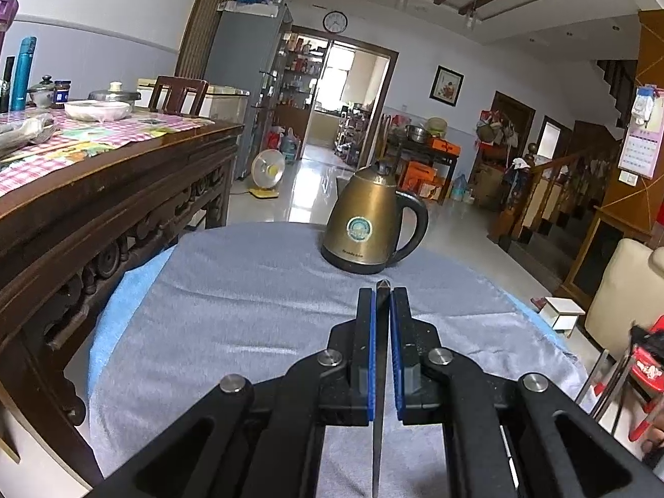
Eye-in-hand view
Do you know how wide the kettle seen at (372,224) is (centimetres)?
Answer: 21.5 centimetres.
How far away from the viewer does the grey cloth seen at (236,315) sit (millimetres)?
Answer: 404 millimetres.
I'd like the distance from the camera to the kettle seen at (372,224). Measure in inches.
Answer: 24.6 inches.
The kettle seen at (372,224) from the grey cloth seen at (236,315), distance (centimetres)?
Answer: 32.2 centimetres.
